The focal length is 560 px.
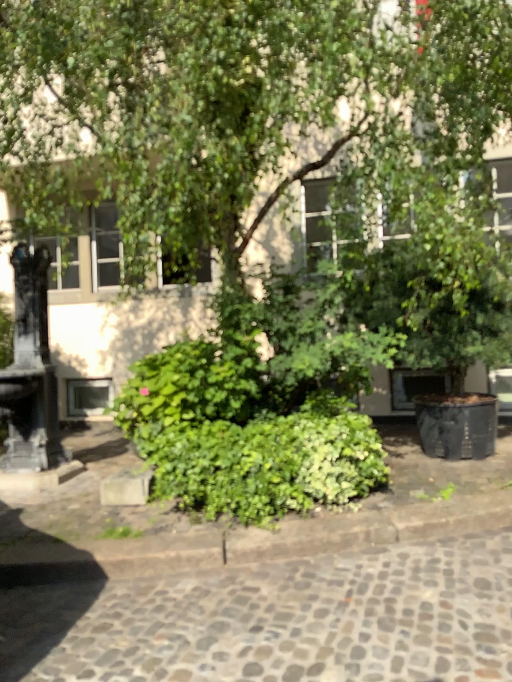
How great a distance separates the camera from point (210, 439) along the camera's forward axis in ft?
12.7

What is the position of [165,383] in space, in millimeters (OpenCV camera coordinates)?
(-691, 337, 4211)

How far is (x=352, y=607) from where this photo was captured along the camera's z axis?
2729mm

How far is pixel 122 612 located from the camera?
2.82 metres

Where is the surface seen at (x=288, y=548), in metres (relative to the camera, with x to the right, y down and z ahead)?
(0.19, 1.30, 3.46)

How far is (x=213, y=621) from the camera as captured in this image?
8.84ft

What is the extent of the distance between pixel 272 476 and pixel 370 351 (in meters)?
1.36

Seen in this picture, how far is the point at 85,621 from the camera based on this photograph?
9.07 feet

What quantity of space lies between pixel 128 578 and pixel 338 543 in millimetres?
1289

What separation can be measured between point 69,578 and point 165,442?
1.04m

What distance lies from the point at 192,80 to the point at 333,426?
93.3 inches

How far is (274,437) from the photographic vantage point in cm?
387

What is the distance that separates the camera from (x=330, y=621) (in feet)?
8.59

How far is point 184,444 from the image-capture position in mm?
3869

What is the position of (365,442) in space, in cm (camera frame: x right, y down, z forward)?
(78, 75, 404)

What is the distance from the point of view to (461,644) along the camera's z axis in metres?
2.35
